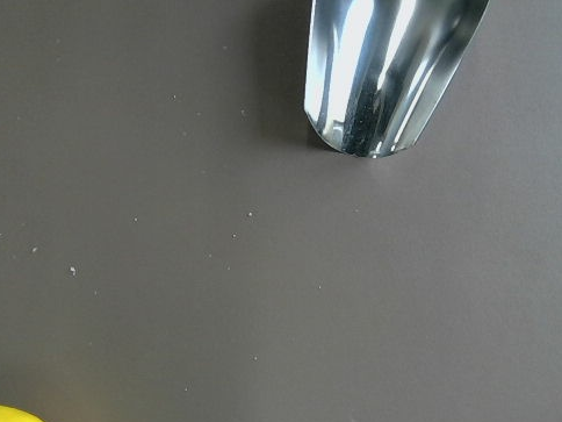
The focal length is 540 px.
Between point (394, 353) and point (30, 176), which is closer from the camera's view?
point (394, 353)

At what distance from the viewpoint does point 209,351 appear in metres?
0.331

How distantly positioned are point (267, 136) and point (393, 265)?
0.366 feet

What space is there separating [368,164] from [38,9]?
232 mm

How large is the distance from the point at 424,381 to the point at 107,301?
20.0cm

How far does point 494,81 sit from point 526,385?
187mm

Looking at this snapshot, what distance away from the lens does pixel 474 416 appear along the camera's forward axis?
318mm

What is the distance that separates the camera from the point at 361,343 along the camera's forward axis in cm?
32.5

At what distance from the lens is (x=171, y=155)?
339 millimetres

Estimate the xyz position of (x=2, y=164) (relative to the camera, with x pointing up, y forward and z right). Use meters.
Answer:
(0.029, 0.346, -0.174)

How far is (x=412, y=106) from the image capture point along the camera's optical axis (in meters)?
0.315

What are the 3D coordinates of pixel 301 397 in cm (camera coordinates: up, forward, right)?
(-11.3, 32.6, 1.2)

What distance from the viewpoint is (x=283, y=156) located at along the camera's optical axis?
0.335 m

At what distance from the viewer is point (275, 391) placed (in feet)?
1.073

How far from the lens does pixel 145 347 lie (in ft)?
1.094

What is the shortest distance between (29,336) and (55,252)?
0.053 m

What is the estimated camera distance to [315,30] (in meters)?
0.312

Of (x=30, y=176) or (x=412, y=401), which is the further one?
(x=30, y=176)

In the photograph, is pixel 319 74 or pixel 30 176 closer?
pixel 319 74

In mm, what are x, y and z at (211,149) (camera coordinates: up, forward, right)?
(38, 338, -43)

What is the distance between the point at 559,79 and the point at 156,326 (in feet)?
0.959
